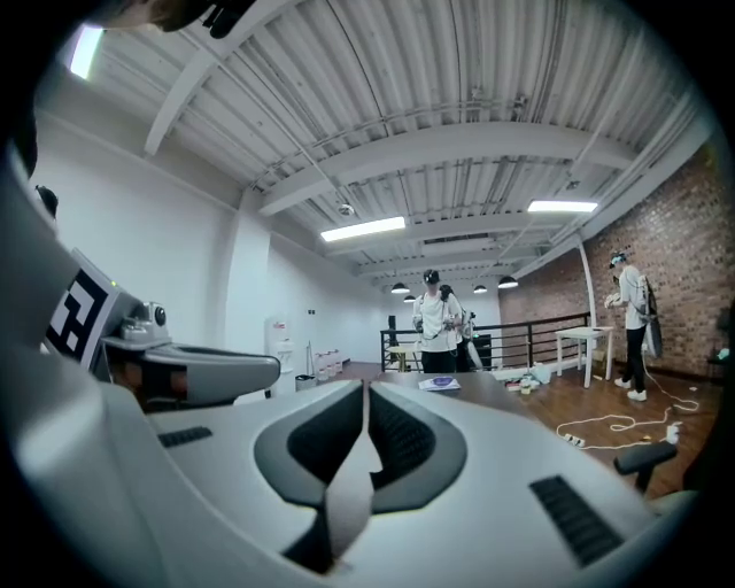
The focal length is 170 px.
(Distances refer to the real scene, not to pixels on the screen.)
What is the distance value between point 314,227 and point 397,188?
184.1 cm

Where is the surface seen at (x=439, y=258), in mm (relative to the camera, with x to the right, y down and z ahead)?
(2045, -910, 4561)

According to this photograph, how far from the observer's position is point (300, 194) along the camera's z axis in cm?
185.2

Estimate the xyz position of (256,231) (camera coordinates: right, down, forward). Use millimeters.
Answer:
(-1492, -826, 2078)

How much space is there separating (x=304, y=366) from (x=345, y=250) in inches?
99.42

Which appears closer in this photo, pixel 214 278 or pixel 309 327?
pixel 214 278

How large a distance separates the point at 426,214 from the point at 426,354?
2.40 metres

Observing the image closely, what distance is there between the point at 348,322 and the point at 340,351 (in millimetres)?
874

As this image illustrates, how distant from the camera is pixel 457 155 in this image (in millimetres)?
1303

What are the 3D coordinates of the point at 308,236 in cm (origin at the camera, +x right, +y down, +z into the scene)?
(-118.5, -115.2, 339.7)

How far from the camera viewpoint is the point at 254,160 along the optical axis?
1.59 m

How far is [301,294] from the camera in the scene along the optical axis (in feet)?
10.57

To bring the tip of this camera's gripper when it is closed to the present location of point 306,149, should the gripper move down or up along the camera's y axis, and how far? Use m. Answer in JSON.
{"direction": "up", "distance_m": 1.322}

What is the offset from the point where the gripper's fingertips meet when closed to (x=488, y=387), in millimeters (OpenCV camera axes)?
(696, 485, 671)

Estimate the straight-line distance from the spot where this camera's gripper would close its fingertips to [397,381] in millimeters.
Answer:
1115

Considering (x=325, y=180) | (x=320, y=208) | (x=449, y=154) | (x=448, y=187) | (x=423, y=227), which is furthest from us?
(x=423, y=227)

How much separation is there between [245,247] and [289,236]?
3.656 ft

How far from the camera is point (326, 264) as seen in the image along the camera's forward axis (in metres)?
4.05

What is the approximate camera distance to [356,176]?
1.64m

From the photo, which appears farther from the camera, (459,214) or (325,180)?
(459,214)

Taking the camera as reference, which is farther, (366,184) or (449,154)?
(366,184)

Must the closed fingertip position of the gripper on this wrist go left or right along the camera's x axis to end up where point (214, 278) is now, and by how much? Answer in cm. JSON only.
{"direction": "left", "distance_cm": 186.4}

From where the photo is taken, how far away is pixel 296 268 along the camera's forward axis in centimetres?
315.8

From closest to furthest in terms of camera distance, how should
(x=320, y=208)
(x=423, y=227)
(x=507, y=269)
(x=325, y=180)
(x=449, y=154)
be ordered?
1. (x=449, y=154)
2. (x=325, y=180)
3. (x=320, y=208)
4. (x=423, y=227)
5. (x=507, y=269)

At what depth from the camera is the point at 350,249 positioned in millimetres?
3683

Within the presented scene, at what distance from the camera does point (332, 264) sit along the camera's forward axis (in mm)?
4272

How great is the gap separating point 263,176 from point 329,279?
8.572ft
